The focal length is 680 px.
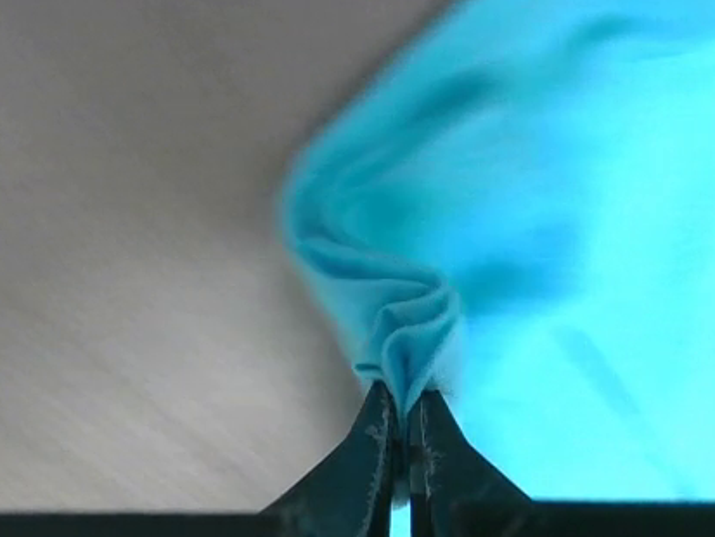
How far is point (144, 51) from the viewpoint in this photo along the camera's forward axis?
148 millimetres

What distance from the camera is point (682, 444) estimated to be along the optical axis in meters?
0.243

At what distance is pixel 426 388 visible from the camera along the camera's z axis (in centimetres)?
14.6

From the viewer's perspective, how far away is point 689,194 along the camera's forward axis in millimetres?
195

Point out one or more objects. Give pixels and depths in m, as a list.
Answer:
- cloth (698, 193): 0.195 m

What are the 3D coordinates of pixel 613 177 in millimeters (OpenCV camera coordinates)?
(71, -25, 185)

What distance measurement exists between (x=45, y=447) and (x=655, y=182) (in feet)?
0.594

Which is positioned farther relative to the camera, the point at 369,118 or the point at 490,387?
the point at 490,387

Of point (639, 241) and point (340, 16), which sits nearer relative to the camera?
point (340, 16)

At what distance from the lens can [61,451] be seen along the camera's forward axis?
0.183 m

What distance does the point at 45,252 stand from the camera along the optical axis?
160 millimetres

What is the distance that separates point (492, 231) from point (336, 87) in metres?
0.057

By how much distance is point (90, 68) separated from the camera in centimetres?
14.7

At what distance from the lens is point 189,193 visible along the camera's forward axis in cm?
16.2

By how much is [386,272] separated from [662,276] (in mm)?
94

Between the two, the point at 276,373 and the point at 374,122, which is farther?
the point at 276,373

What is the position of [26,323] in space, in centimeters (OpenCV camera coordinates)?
(-7.7, 1.3, 16.6)

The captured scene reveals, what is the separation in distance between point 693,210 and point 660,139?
29 millimetres
